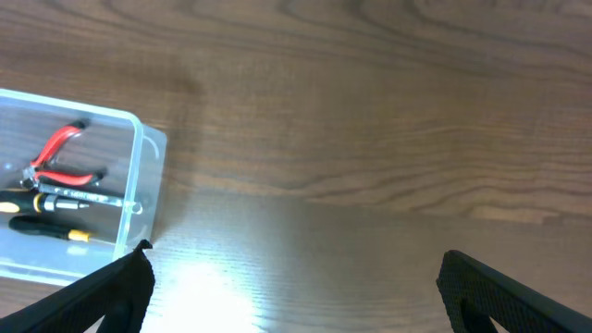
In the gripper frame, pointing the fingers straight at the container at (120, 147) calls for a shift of 23.4 centimetres left and 7.4 centimetres down.
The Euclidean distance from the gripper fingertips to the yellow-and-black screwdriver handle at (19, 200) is 44.9 centimetres.
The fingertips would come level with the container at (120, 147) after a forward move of 30.2 centimetres.
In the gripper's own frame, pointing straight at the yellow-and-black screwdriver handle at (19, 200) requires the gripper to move down.
